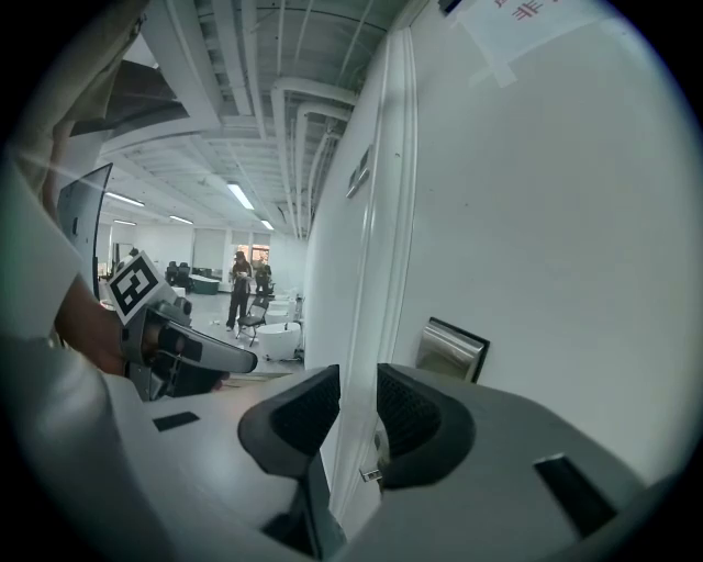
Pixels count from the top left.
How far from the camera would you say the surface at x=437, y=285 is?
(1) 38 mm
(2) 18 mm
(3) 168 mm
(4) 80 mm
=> (3) 168 mm
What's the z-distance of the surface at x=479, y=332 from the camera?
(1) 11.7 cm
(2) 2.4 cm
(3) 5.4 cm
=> (1) 11.7 cm
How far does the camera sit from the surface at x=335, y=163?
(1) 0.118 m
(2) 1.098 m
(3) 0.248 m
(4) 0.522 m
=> (2) 1.098 m
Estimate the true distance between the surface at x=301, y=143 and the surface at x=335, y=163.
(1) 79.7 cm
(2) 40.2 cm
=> (2) 40.2 cm
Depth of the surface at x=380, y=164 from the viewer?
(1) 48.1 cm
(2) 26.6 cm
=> (2) 26.6 cm
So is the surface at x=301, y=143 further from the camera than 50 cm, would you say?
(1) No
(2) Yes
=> (2) Yes
